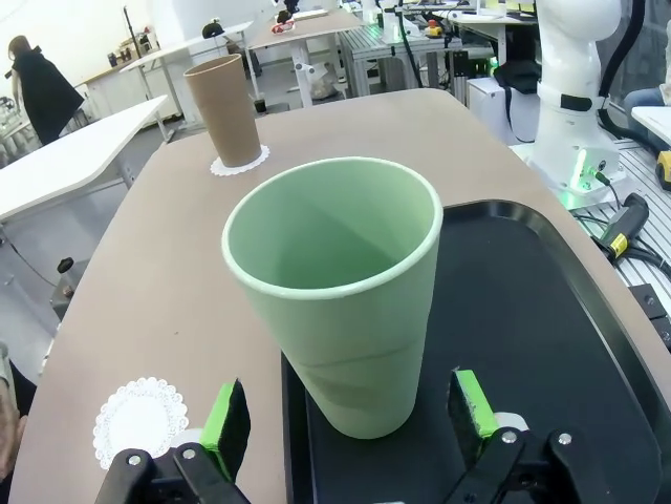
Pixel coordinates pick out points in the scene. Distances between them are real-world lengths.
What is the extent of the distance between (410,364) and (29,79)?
158.12 inches

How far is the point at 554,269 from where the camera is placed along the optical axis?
304 mm

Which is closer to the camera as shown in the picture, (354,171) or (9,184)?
(354,171)

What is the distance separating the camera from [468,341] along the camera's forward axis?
0.271 meters

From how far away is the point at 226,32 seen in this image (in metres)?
2.553

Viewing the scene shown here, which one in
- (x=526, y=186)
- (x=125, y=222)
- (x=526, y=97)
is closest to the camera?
(x=526, y=186)

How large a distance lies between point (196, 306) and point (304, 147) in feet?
1.023

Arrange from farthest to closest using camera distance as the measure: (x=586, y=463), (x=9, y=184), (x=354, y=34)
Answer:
(x=354, y=34), (x=9, y=184), (x=586, y=463)

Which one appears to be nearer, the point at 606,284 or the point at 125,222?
the point at 606,284

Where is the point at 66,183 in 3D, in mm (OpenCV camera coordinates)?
(-644, -174, 748)

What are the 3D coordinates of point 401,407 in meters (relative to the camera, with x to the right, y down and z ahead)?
(0.040, 0.089, 0.208)

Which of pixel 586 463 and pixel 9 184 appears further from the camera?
pixel 9 184

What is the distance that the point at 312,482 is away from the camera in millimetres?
211

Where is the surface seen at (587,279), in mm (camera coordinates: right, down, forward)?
(218, 21, 273)

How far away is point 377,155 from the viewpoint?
1.659 ft

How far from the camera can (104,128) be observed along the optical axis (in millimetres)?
1031

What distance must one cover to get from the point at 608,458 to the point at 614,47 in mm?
604

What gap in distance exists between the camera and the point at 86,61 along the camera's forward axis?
3.204m

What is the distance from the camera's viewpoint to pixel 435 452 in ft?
0.702

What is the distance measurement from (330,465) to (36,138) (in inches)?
205.49

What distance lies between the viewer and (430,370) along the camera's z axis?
0.260m

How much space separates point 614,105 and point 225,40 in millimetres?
3611

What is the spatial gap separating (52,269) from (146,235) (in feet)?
7.731
